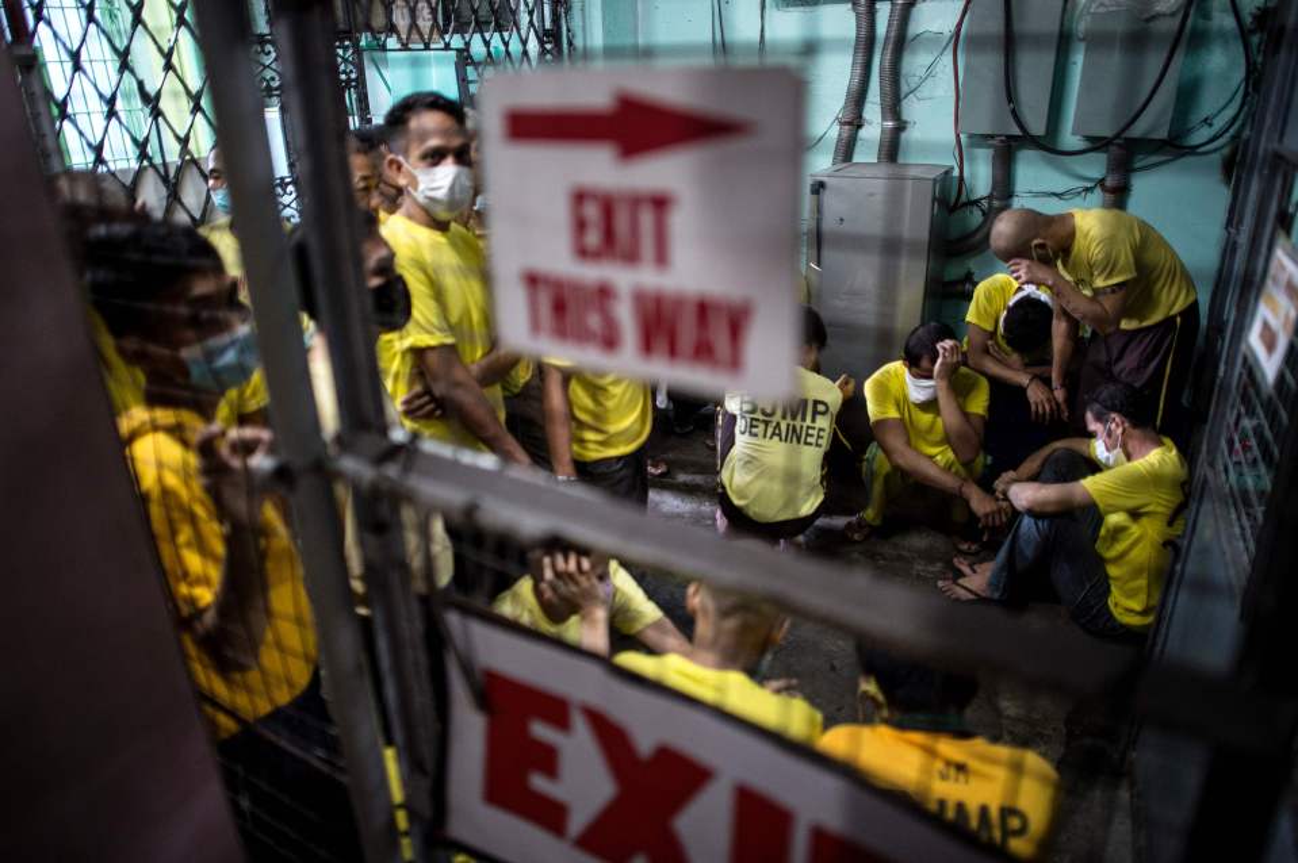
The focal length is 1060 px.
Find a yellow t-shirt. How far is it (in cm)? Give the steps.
Pixel: (205, 566)
Opposite edges: (145, 406), (278, 706)
Span in the image = √((278 - 145)² + (706 - 406)²) = 328 px
Physical span ≈ 51.9 cm
Distance from the camera = focal length · physical span / span in the image = 1060 · 51.9 / 328 = 167.7 cm
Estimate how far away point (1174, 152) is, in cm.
422.9
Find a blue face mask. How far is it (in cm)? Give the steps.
Pixel: (222, 360)
Opposite edges: (190, 376), (256, 344)
Span in the image = √((256 - 190)² + (376 - 344)²) = 73 px
Physical span ≈ 11.0 cm
Distance from the camera = focal length · physical span / span in the image = 1060 · 11.0 / 73 = 159.7 cm
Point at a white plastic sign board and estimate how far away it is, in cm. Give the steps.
Pixel: (649, 221)
Opposite edges: (505, 75), (792, 394)
Span in the image = √((792 - 505)² + (394 - 75)²) = 429 px
Physical span ≈ 40.9 cm
Distance from the camera = focal length · physical span / span in the image = 1060 · 40.9 / 429 = 101.1 cm
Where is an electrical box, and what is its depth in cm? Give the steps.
Pixel: (875, 257)
Opposite edges: (856, 376), (891, 165)
Span in the image = √((891 - 856)² + (376 - 165)²) = 214 px
Physical span ≈ 87.1 cm
Distance from the camera = focal length · physical span / span in the image = 1060 · 87.1 / 214 = 431.4 cm
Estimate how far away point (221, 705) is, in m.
1.759
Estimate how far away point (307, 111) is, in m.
1.110
